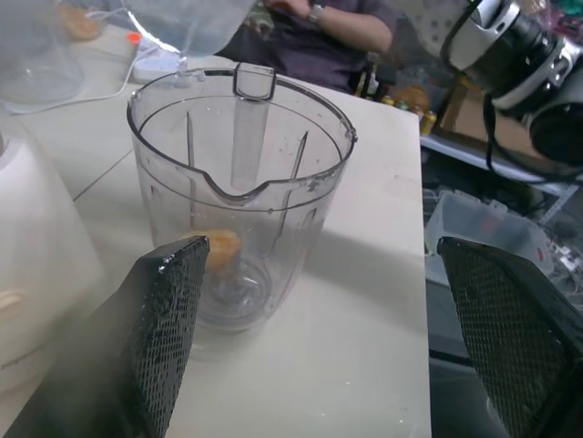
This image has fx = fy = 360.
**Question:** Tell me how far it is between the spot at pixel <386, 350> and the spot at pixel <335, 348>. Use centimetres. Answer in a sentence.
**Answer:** It's about 4.6 centimetres.

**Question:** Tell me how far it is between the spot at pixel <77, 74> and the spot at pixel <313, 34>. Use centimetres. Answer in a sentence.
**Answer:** It's about 64.7 centimetres.

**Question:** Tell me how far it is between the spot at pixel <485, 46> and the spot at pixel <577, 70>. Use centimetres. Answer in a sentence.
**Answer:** It's about 6.7 centimetres.

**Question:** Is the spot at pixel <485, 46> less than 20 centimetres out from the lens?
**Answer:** No.

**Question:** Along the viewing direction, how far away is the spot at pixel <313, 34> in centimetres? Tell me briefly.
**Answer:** Roughly 97.2 centimetres.

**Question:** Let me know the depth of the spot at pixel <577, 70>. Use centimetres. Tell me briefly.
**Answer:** Estimated at 26.0 centimetres.

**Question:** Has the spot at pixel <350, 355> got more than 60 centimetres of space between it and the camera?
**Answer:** No.

